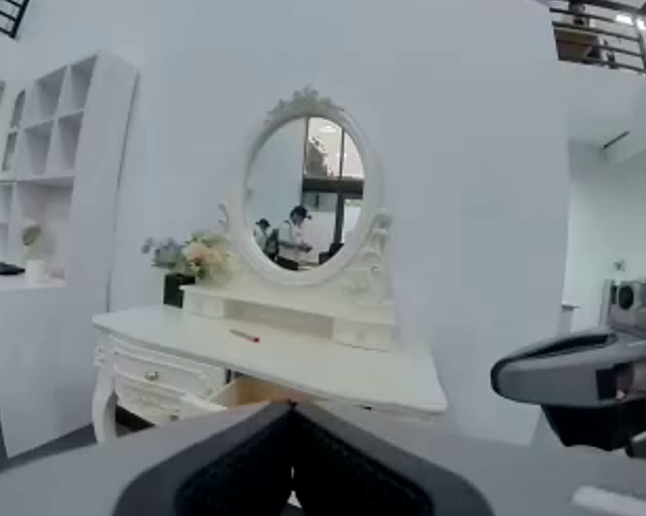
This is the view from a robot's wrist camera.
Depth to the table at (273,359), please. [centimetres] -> 76.8
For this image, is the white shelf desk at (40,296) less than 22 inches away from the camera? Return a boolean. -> False
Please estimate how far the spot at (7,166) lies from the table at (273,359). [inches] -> 84.2
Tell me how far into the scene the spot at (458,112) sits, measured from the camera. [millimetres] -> 998
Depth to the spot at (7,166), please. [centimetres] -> 140.2
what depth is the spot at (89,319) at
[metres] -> 1.332
